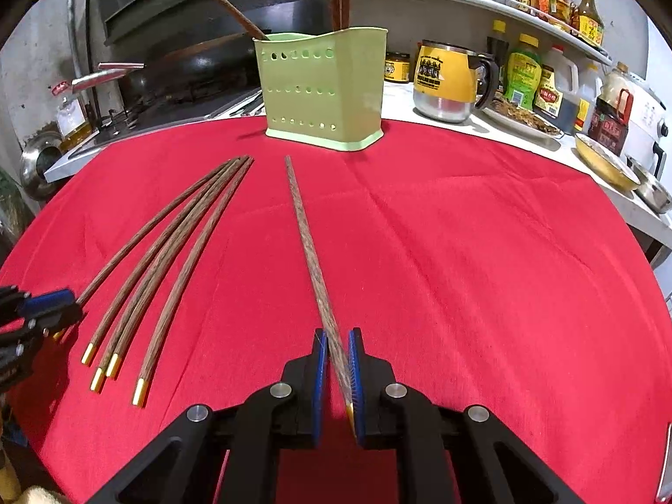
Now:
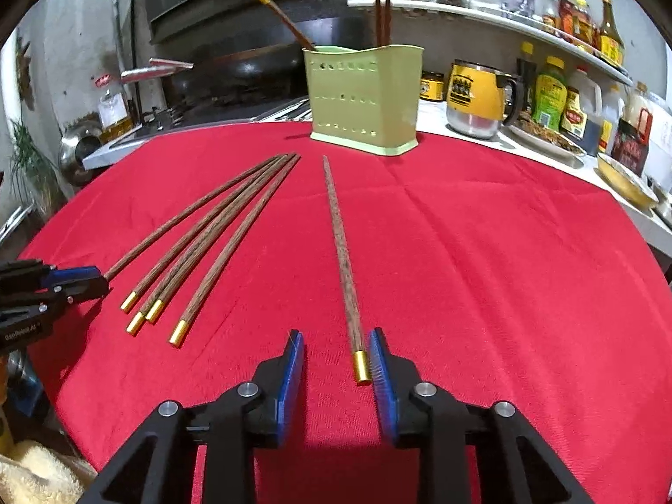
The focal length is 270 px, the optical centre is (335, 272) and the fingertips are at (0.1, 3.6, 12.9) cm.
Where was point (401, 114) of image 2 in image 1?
[363, 102]
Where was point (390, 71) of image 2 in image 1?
[349, 57]
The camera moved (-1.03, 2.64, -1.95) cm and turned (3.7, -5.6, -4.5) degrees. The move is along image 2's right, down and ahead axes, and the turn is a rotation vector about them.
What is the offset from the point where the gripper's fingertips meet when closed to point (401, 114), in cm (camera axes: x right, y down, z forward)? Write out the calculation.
Match in image 1: (363, 102)
Lens distortion: too large to triangulate
Depth ~ 26.3 cm
Right of the camera ~ 7.5 cm
Down from the camera ~ -18.1 cm
Offset = (right, down, depth) - fingertips = (7.5, -18.1, 26.3) - (0.1, 3.6, 12.9) = (7.4, -21.7, 13.4) cm
Between the fingers? no
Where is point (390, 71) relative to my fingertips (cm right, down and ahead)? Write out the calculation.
Match in image 1: (349, 57)
Lens distortion: too large to triangulate
Depth ~ 21.9 cm
Right of the camera ~ 5.7 cm
Down from the camera ~ -20.9 cm
Offset = (right, down, depth) - fingertips = (5.7, -20.9, 21.9) - (0.1, 3.6, 12.9) = (5.6, -24.5, 9.0) cm
Between the fingers? no
